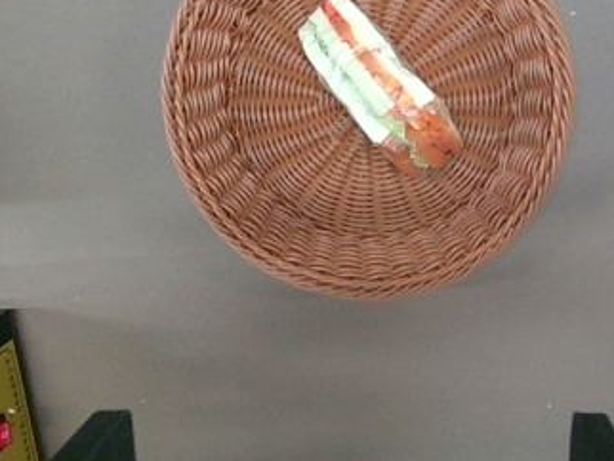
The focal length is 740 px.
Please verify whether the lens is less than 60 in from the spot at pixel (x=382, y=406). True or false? True
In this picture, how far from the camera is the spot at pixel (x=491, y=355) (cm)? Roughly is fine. 61 cm
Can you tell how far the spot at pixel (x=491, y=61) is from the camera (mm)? 539 mm
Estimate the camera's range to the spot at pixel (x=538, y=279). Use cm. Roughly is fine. 59 cm
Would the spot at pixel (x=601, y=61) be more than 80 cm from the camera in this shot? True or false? False
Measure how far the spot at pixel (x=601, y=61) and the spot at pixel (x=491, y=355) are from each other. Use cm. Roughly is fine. 26 cm
